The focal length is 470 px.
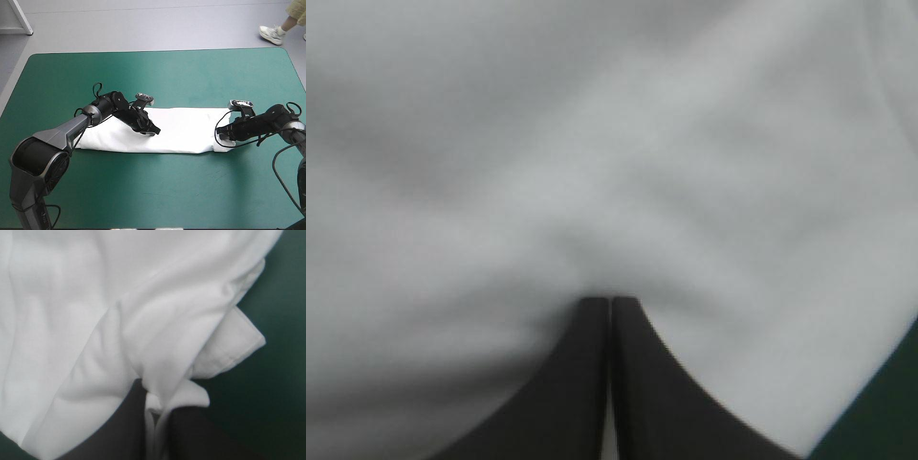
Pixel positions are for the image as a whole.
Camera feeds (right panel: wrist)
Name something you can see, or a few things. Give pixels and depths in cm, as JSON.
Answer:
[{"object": "cloth", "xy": [594, 143], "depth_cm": 11.6}]

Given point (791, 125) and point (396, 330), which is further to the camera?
point (791, 125)

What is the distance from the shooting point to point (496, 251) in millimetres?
105

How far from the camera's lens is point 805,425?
0.501 ft

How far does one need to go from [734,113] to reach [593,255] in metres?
0.058

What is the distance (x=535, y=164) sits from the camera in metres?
0.110

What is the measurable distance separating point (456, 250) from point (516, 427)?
0.047 m

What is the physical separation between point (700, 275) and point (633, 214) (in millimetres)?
28

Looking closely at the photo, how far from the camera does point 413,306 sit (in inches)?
3.88

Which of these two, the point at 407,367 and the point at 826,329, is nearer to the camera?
the point at 407,367

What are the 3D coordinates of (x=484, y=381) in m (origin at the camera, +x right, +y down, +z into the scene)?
(-0.028, 0.039, 0.107)

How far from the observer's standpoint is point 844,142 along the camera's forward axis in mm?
155

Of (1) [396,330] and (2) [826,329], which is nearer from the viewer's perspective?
(1) [396,330]

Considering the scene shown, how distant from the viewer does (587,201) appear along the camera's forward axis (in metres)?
0.115

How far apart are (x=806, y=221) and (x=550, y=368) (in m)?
0.100

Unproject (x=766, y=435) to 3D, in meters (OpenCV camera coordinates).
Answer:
(0.048, 0.070, 0.145)

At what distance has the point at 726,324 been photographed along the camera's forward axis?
13.7 centimetres

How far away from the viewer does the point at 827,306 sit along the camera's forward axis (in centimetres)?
15.4
